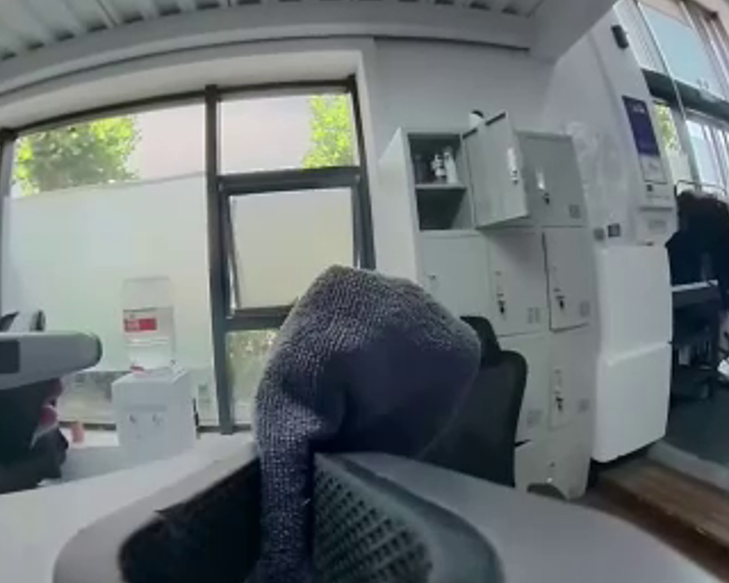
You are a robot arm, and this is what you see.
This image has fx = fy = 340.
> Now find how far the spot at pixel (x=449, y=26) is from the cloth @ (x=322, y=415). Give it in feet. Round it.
9ft
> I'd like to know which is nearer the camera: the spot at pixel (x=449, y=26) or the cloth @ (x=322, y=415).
The cloth @ (x=322, y=415)
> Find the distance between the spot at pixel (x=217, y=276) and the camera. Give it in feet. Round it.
6ft
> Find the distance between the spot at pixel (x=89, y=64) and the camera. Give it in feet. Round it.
5ft
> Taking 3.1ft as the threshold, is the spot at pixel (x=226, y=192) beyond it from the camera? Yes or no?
Yes
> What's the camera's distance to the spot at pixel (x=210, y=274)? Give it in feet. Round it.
6ft
